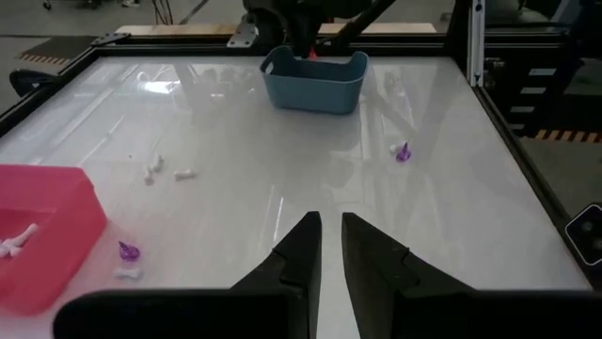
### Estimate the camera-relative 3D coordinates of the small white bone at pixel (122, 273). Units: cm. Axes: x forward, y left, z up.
(28.7, 17.2, -9.6)

